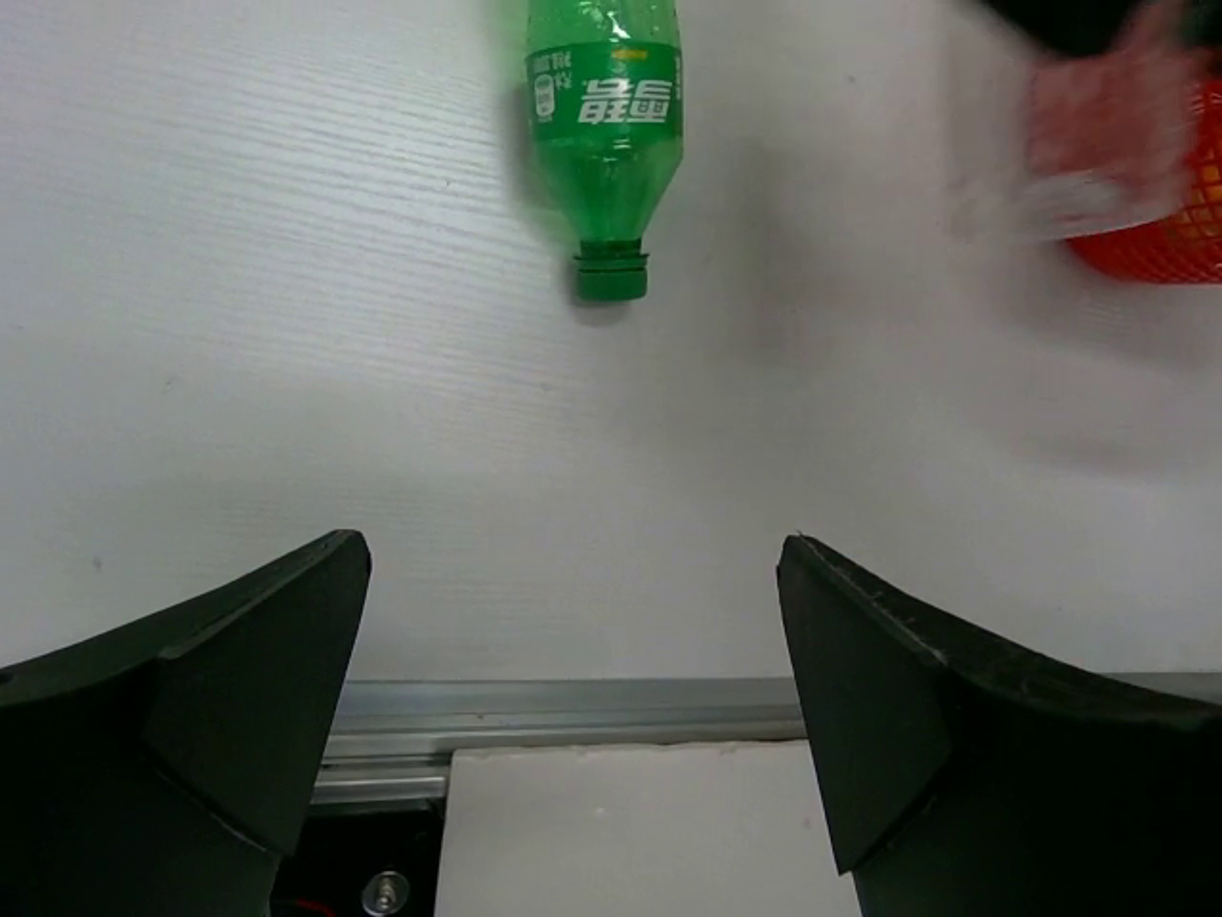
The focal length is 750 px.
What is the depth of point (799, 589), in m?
0.136
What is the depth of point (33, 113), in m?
0.257
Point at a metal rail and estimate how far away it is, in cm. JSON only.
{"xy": [573, 711], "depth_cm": 34.9}
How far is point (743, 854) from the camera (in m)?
0.377
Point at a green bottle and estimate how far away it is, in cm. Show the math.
Pixel: (606, 115)
Opposite edges: (535, 150), (682, 150)
Size in pixels = 682 − 535 = 147 px
Real size ≈ 5.7 cm
Depth = focal length × real size ÷ size in pixels = 750 × 5.7 ÷ 147 = 29.1 cm
